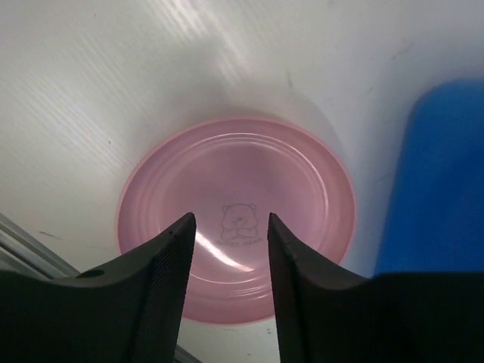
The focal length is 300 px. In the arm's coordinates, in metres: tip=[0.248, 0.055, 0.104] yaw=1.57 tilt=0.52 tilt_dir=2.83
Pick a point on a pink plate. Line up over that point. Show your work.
Pink plate: at (232, 170)
Going straight down, the gripper lands at: (214, 160)
Gap right in the image: about 0.014 m
Gap up in the image: about -0.009 m
Image right, in the arm's axes = (cos(yaw), sin(yaw)) = (cos(1.57), sin(1.57)) = (0.001, 1.000)
Image up, in the arm's axes = (-sin(yaw), cos(yaw)) = (-1.000, 0.001)
Move = gap right * image right + gap up * image up = 0.014 * (0.001, 1.000) + (-0.009) * (-1.000, 0.001) = (0.009, 0.014) m
Target = tip + move = (0.248, 0.055) + (0.009, 0.014) = (0.257, 0.069) m
Distance to move = sqrt(0.009^2 + 0.014^2) = 0.017 m
Lined up already (within 0.02 m)? 0.017 < 0.02, so yes
